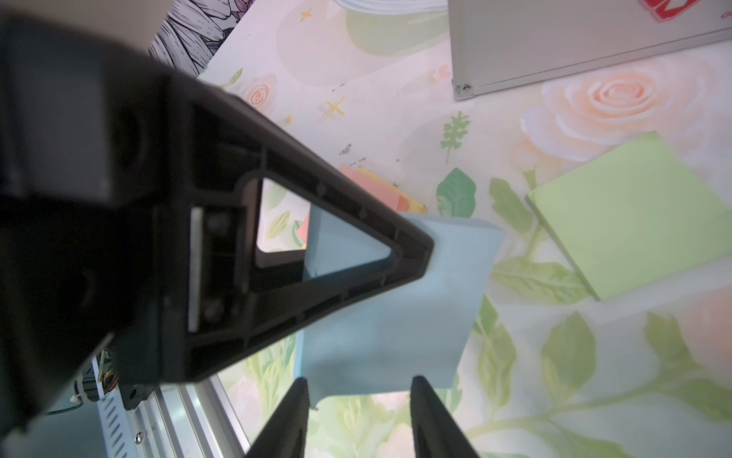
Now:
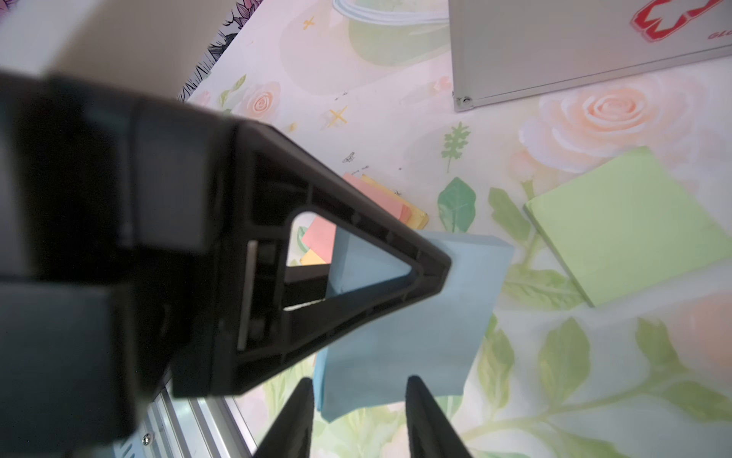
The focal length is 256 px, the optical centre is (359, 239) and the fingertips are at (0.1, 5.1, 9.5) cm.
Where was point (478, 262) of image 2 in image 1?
[464, 245]
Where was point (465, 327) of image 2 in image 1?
[452, 317]
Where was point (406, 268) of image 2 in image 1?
[386, 251]
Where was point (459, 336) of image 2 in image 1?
[448, 326]
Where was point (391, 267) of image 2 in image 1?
[369, 249]
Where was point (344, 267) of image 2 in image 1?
[317, 248]
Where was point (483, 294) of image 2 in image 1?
[471, 281]
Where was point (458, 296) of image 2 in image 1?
[444, 282]
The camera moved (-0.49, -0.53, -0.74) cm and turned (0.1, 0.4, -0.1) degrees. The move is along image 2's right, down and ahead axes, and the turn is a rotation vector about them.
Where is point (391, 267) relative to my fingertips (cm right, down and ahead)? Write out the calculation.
In image 1: (369, 249)
Lens distortion: small, but non-square pixels can throw off triangulation
Depth by eye ≈ 10.1 cm
Right of the camera = (x - centre x) × depth / focal length = (391 - 359) × 10.1 / 256 = 1.3 cm
Down from the camera = (y - centre y) × depth / focal length = (267 - 239) × 10.1 / 256 = 1.1 cm
From the fingertips = (right, down, depth) - fingertips = (1.3, 1.1, 10.1) - (0.1, 5.1, 9.5) = (1.2, -4.0, 0.6) cm
Between the fingers? no
